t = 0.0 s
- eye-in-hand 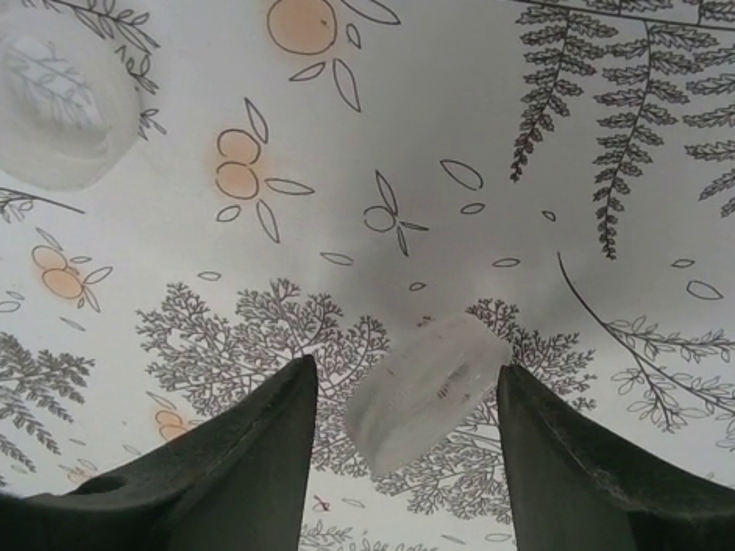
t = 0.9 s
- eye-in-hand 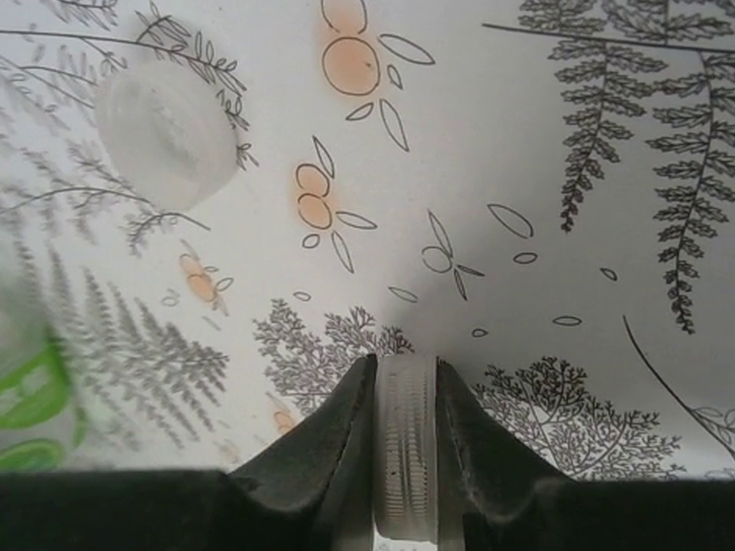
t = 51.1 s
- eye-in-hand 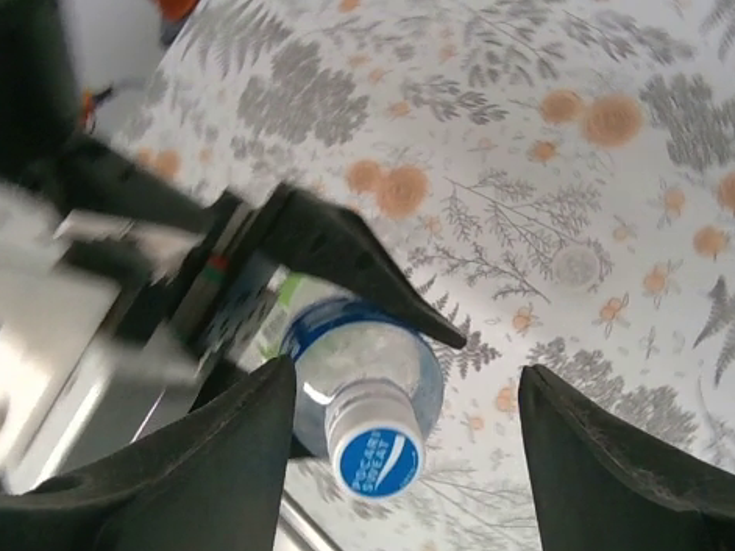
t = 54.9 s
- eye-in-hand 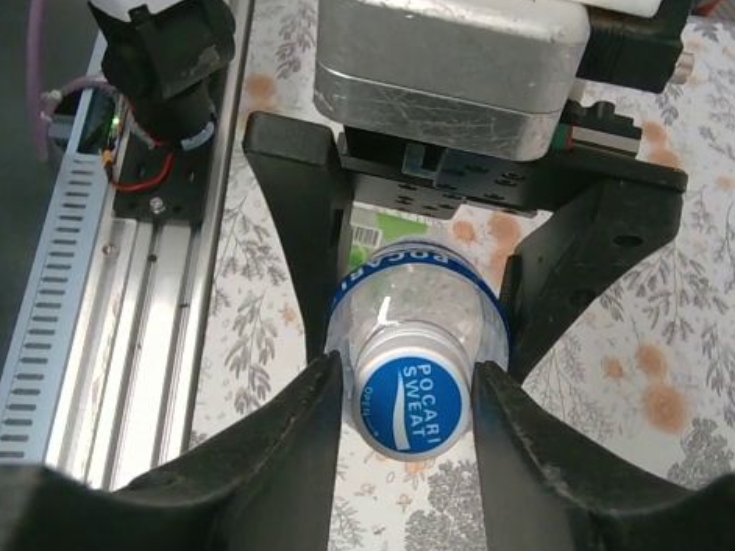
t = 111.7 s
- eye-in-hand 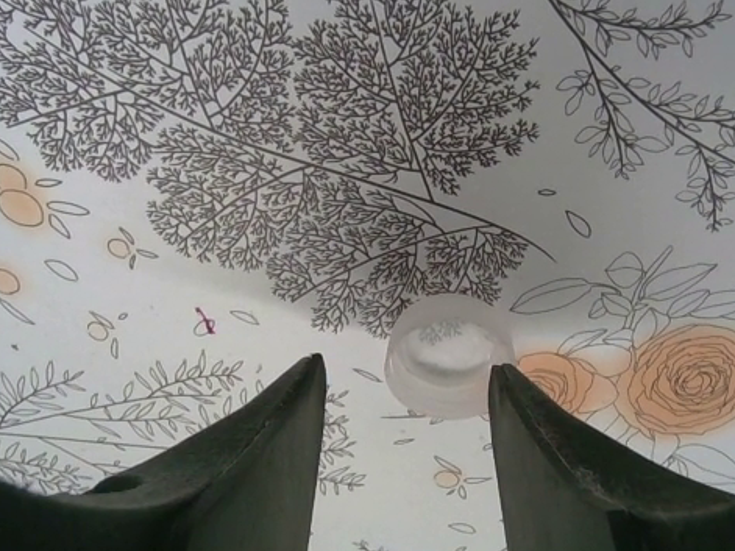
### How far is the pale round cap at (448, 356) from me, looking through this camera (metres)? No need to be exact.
roughly 0.17 meters

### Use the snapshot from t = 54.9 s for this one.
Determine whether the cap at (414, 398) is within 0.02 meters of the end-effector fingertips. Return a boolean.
true

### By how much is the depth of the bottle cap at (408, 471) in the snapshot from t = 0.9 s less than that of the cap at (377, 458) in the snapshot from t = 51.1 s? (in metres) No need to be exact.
0.06 meters

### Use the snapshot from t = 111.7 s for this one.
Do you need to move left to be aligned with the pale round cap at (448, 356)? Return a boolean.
false

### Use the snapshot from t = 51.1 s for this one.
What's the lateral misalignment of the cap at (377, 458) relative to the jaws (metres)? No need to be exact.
left by 0.01 meters

